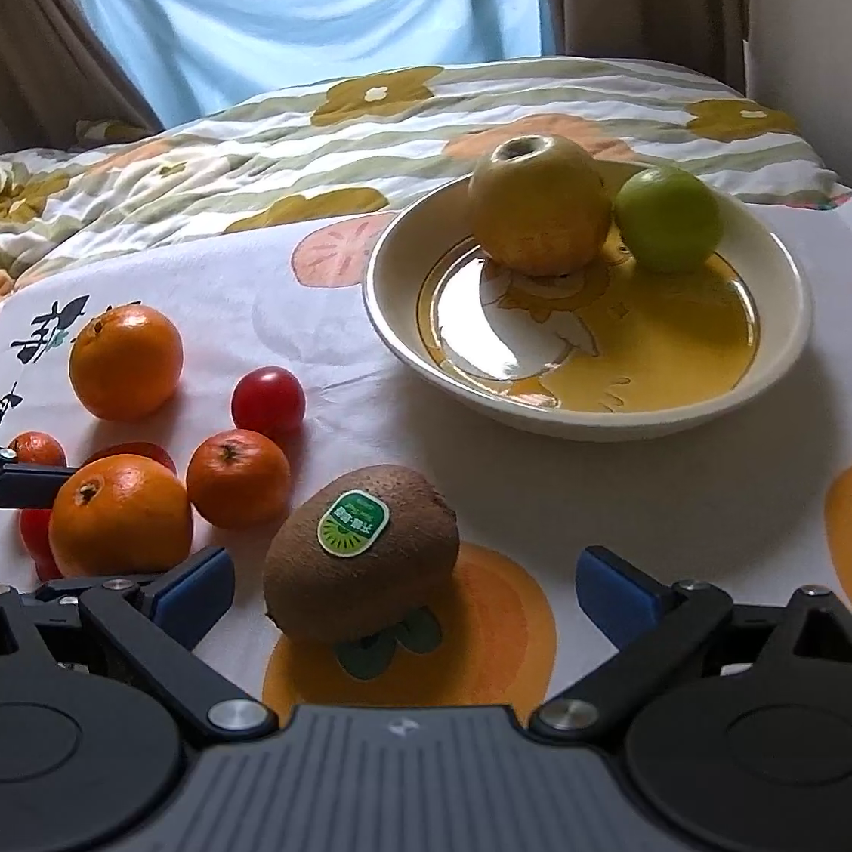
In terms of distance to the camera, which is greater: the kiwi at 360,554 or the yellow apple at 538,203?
the yellow apple

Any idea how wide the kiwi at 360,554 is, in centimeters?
about 6.4 cm

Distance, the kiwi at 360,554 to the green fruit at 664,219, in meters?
about 0.197 m

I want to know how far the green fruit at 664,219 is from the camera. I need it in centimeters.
about 22.6 cm

